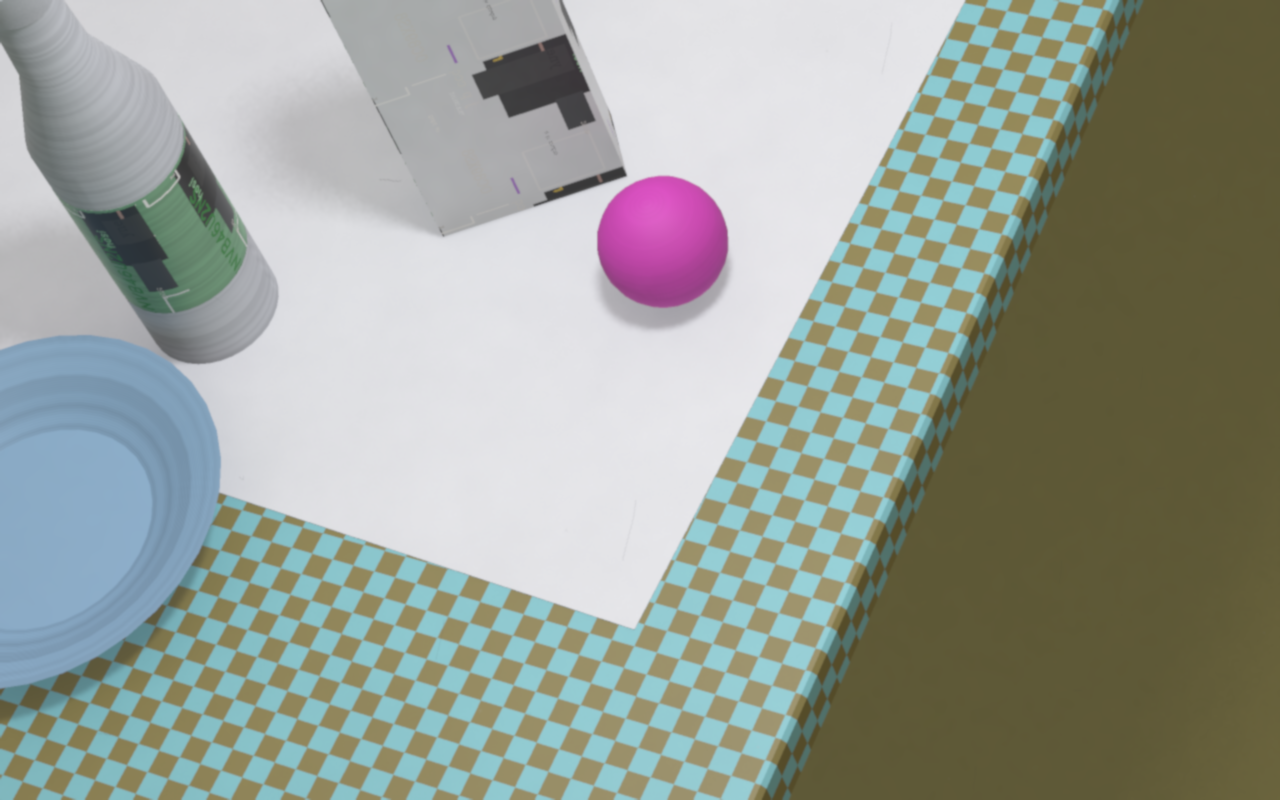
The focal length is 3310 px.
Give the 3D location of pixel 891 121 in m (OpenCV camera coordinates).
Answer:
(0.108, -0.119, 1.415)

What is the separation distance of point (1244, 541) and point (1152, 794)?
19.1 centimetres

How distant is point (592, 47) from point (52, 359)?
0.906 feet

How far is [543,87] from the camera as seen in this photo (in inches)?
54.26

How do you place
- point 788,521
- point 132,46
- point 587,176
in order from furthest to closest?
point 132,46, point 587,176, point 788,521

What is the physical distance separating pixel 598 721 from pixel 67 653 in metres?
0.23

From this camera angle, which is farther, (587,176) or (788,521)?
(587,176)

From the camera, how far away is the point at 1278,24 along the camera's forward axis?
2401 mm

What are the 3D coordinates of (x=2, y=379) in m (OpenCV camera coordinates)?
(-0.278, -0.009, 1.441)

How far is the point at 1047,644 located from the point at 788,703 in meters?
0.93

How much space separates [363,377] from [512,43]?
0.16 m

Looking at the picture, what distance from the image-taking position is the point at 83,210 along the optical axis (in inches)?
53.14

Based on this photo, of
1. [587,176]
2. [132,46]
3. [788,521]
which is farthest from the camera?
[132,46]

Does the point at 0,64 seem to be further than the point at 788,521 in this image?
Yes

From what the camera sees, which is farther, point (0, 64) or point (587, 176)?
point (0, 64)

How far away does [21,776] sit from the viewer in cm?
134.8

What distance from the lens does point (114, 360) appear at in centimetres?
142.9

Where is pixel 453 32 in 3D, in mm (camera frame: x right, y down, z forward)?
(-76, -149, 1341)

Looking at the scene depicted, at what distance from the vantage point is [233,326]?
4.673 ft

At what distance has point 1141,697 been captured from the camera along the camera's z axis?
2137 millimetres

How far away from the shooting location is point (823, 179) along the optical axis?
1.41m

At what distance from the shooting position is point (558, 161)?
1.42m

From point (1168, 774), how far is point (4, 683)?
0.97 metres
